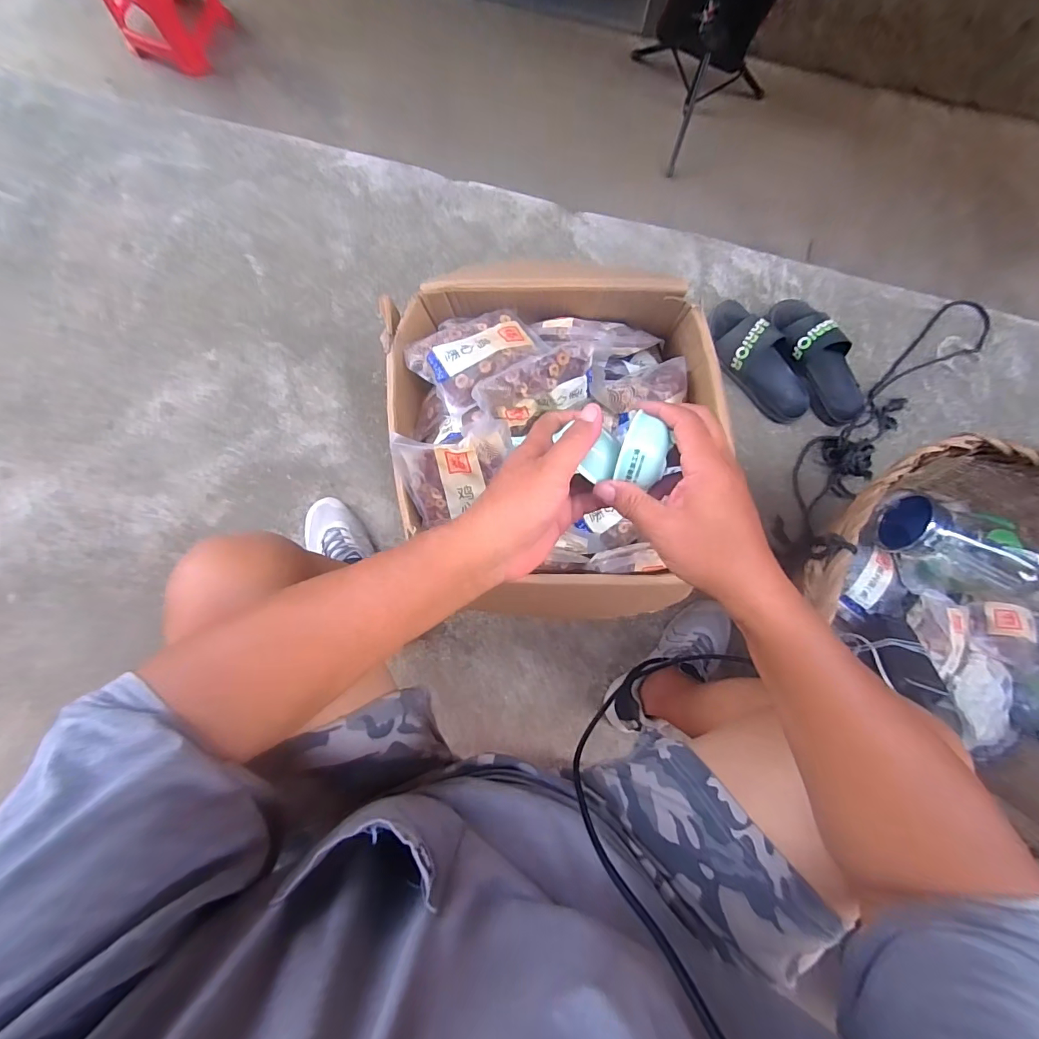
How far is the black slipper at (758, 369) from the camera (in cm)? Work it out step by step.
Edge pixels: (713, 309), (806, 412)
Real size across the view ≈ 27.0 cm
Size in pixels = √((806 - 713)² + (412 - 309)²) = 139 px
Focal length ≈ 450 px
Depth = focal length · real size / size in pixels = 450 · 27.0 / 139 = 87.4 cm
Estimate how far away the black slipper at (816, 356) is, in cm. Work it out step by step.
Edge pixels: (788, 299), (848, 424)
Real size across the view ≈ 27.0 cm
Size in pixels = √((848 - 788)² + (424 - 299)²) = 139 px
Depth = focal length · real size / size in pixels = 450 · 27.0 / 139 = 87.4 cm
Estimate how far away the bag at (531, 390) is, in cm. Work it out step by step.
Edge pixels: (480, 410), (589, 355)
Real size across the view ≈ 15.0 cm
Size in pixels = √((589 - 480)² + (410 - 355)²) = 122 px
Depth = focal length · real size / size in pixels = 450 · 15.0 / 122 = 55.3 cm
